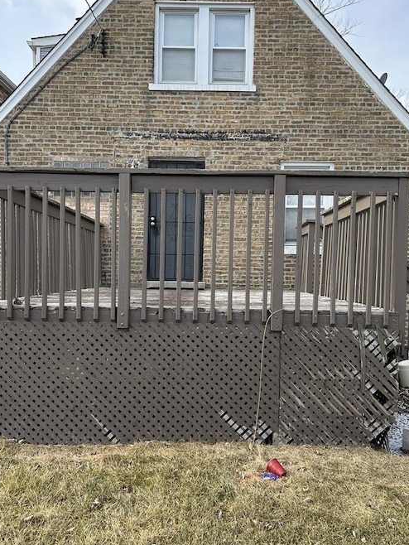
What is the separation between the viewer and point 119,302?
395 centimetres

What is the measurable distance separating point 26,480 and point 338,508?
6.95ft

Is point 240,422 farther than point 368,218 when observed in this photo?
No

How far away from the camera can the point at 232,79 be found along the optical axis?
26.4ft

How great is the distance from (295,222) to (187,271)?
213cm

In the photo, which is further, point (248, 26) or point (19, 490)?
point (248, 26)

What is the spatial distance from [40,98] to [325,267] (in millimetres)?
5609

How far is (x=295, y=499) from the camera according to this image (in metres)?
3.00

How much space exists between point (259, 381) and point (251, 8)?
22.2 feet

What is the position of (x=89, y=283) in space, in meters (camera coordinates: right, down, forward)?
(-1.92, 0.19, 7.60)

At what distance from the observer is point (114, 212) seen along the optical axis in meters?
3.91

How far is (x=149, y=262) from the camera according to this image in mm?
8001

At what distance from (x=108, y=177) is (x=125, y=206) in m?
0.30

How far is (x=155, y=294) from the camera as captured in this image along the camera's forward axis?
238 inches

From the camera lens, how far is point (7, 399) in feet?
12.9

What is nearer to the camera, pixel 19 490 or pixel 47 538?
pixel 47 538

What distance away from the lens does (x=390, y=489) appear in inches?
125

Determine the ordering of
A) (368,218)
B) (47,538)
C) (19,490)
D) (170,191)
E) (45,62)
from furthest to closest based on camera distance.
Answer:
1. (45,62)
2. (368,218)
3. (170,191)
4. (19,490)
5. (47,538)

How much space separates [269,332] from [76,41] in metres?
6.46

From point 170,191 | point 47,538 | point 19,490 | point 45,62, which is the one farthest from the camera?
point 45,62

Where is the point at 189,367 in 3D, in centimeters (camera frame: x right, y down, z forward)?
(-13, 83, 398)

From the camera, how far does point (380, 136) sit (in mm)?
7923

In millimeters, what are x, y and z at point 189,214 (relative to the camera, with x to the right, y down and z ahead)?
(-272, -1030, 8083)
